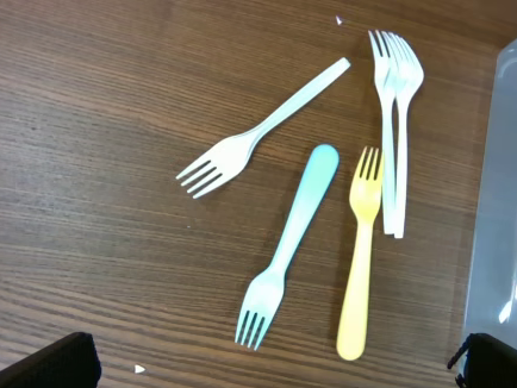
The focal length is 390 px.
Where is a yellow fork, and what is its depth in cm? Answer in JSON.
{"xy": [368, 176], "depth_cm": 30.5}
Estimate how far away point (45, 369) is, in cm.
7.6
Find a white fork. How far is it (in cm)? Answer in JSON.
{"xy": [219, 164], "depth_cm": 28.0}
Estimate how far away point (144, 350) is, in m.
0.263
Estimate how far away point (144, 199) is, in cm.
27.1
